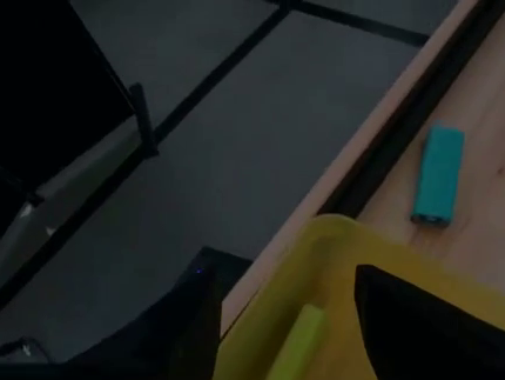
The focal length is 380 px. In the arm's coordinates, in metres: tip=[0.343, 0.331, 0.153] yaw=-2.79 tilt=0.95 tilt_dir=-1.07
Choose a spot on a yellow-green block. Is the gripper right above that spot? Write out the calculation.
Yellow-green block: at (289, 358)
Spot straight below the gripper: (320, 374)
Gap right in the image ≈ -0.015 m
Gap up in the image ≈ 0.006 m
Image right, in the arm's axes = (cos(yaw), sin(yaw)) = (cos(-2.79), sin(-2.79)) = (-0.939, -0.344)
Image up, in the arm's axes = (-sin(yaw), cos(yaw)) = (0.344, -0.939)
Move = gap right × image right + gap up × image up = -0.015 × (-0.939, -0.344) + 0.006 × (0.344, -0.939) = (0.016, 0.000) m
Target = tip + move = (0.343, 0.331) + (0.016, 0.000) = (0.359, 0.331) m
Distance to move = √(0.016² + 0.000²) = 0.016 m
Lined up (within 0.02 m)? 0.016 < 0.02, so yes
